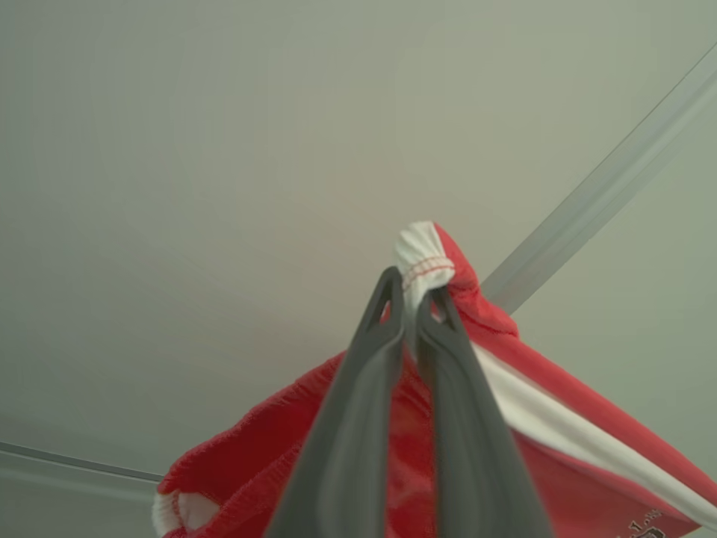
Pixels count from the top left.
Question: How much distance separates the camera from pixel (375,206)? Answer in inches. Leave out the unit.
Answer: 13.6

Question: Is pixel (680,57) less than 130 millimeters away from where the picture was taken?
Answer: no

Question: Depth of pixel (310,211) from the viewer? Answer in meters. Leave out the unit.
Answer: 0.341

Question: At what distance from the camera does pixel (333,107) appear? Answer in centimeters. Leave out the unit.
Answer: 29.6

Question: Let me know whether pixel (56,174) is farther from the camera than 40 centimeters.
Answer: no

